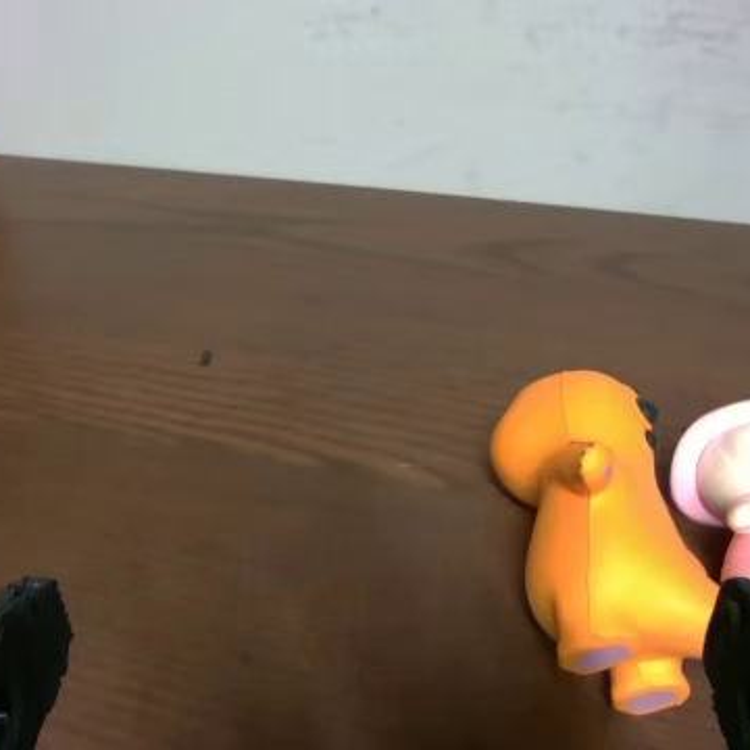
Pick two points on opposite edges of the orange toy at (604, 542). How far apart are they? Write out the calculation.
Actual span ≈ 13.3 cm
Endpoints: (545, 377), (663, 707)
Span in the image = √((663 − 545)² + (707 − 377)²) = 350 px
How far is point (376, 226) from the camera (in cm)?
55.5
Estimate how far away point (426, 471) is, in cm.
33.3
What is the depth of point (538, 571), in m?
0.248
